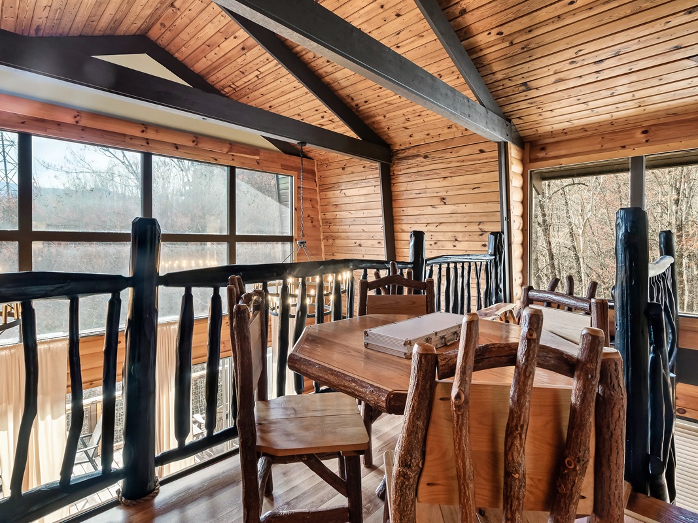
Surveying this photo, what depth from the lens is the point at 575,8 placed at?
2.98 m

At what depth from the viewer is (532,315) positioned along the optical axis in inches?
29.7

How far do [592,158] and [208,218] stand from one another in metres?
5.00

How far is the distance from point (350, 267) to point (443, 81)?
2.39 metres

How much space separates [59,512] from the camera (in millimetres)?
4370

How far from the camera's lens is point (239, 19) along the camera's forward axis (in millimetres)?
3779

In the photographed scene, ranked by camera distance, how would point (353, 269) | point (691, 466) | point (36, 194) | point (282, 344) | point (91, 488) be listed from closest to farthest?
point (91, 488) → point (282, 344) → point (353, 269) → point (691, 466) → point (36, 194)

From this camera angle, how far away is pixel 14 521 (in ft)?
4.11

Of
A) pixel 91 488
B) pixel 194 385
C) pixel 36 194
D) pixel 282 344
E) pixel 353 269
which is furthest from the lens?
pixel 194 385

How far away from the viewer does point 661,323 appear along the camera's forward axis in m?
1.45

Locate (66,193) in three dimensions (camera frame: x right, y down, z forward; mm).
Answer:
(-3379, -816, 4339)

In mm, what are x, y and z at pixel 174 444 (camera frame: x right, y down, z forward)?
(-2365, 2487, 4977)

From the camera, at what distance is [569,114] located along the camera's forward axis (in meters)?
3.97

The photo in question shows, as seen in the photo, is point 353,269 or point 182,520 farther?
point 353,269

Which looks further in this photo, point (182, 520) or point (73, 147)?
point (73, 147)

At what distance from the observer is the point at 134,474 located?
1565 millimetres

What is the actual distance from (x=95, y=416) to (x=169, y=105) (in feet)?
13.6

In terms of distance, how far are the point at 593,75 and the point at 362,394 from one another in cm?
380

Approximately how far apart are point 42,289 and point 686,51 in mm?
4473

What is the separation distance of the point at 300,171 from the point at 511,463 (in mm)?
6211

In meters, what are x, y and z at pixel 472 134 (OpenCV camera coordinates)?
(1.51, -1.56, 4.63)

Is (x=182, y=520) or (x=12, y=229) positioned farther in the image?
(x=12, y=229)

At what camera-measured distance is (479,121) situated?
3771mm
